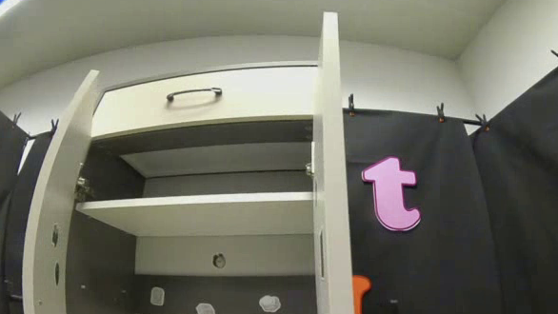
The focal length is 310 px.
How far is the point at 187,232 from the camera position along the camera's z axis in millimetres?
733

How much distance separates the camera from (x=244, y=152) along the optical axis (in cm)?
71.4

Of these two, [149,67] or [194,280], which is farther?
[149,67]

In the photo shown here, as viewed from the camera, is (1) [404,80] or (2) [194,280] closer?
(2) [194,280]

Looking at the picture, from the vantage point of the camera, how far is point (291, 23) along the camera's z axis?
220.0 cm

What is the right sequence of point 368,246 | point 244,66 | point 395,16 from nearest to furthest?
point 244,66
point 368,246
point 395,16

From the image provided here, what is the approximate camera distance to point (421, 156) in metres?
1.119

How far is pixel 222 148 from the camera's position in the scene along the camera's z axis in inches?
27.47

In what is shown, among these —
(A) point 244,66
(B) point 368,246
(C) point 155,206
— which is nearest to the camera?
(C) point 155,206

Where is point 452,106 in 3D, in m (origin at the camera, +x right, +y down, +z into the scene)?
(1.225, -0.494, 1.966)

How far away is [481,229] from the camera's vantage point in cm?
92.0

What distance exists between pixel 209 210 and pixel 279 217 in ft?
0.463

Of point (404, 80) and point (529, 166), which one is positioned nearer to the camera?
point (529, 166)

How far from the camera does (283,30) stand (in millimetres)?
2279

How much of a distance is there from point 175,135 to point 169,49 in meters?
2.091

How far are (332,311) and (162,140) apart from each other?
0.579 meters

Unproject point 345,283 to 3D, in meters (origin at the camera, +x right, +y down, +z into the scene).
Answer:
(0.040, 0.089, 0.172)

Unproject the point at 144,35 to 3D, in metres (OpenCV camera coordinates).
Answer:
(-1.215, -1.258, 2.274)

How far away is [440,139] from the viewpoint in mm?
1170

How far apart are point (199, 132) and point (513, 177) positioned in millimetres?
1039

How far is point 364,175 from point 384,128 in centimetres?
27.4

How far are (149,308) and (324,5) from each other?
7.398 feet

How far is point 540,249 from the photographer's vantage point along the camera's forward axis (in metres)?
0.651
